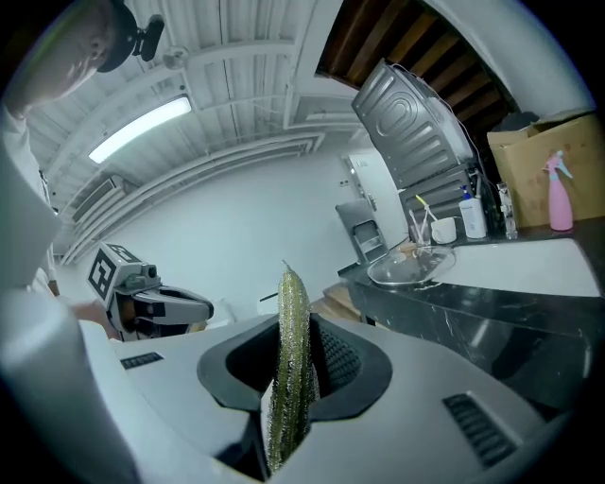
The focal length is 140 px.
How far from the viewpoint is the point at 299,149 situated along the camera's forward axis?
2.246 m

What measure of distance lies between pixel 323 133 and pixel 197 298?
2.663 metres

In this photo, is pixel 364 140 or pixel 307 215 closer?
pixel 307 215

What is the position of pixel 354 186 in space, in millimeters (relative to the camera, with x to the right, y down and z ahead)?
(1032, -1076, 2532)

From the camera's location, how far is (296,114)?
162.2cm

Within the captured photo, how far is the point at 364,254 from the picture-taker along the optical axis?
2.142m

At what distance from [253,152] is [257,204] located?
782 mm

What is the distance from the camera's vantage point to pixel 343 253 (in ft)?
7.785

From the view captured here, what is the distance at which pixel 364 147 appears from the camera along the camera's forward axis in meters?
2.684

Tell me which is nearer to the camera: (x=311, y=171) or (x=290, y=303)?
(x=290, y=303)

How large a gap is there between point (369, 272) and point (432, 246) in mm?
302

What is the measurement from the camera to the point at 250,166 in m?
2.136

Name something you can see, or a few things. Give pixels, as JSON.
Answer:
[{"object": "white ribbed ceiling", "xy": [236, 56]}]

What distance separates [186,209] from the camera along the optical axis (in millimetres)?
1881

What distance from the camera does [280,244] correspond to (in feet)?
7.075

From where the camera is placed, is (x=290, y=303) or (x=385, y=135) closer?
(x=290, y=303)

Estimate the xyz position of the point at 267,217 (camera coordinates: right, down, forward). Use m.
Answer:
(-0.496, -0.383, 2.146)

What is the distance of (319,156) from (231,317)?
3.095 metres
